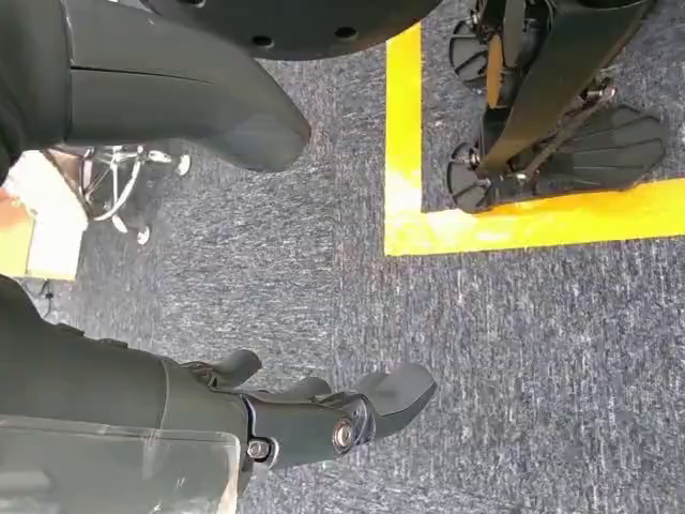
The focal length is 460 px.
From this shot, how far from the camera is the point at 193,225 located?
103.5 centimetres

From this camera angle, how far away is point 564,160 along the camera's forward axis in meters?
0.56

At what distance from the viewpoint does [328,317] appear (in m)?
0.78

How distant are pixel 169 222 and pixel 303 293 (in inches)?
18.57

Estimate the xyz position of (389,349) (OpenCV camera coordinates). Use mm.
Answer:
(68, 139, 704)

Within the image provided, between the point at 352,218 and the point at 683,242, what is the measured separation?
43.4cm

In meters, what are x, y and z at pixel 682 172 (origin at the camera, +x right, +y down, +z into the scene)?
(0.363, -0.090, 0.521)

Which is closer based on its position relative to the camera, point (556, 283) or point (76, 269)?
point (556, 283)

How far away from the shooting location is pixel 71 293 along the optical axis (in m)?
1.38

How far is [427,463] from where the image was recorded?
64.6cm

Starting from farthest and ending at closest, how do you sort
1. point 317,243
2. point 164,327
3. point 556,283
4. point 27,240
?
point 27,240
point 164,327
point 317,243
point 556,283

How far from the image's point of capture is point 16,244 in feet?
4.29

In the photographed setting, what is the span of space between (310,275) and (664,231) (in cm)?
49.9

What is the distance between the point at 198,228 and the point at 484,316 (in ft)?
2.17

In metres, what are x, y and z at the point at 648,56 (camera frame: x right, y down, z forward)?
(0.349, -0.230, 0.555)

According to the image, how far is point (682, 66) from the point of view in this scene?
0.53 metres

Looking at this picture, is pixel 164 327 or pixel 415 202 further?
pixel 164 327

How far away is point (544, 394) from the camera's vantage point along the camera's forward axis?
1.876ft

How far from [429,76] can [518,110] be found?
0.38 meters

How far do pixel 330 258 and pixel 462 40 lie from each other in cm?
39.0

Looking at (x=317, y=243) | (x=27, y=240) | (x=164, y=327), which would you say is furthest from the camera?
(x=27, y=240)

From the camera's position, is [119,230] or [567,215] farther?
[119,230]

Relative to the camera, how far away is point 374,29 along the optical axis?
0.581ft
